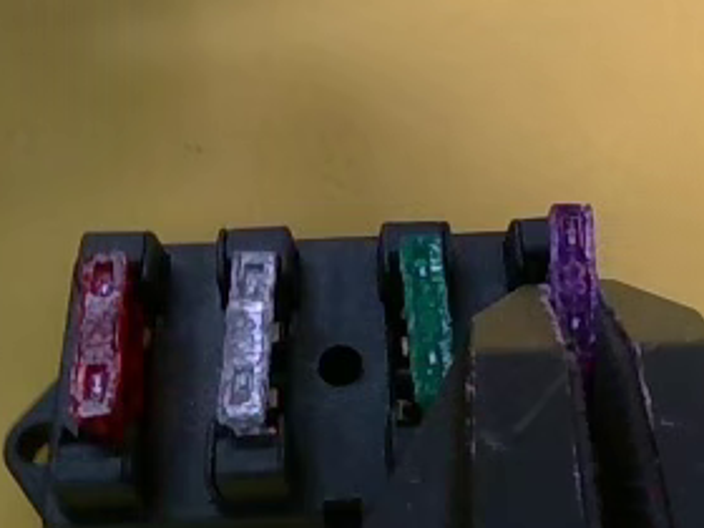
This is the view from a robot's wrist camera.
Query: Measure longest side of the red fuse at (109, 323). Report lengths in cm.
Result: Approx. 2.1 centimetres.
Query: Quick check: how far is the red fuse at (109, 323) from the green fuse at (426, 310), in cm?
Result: Approx. 3.5 centimetres.
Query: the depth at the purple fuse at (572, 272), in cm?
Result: Approx. 10.4 centimetres.
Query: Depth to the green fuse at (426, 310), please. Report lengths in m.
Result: Approx. 0.115 metres.
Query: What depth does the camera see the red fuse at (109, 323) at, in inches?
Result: Approx. 4.3 inches.
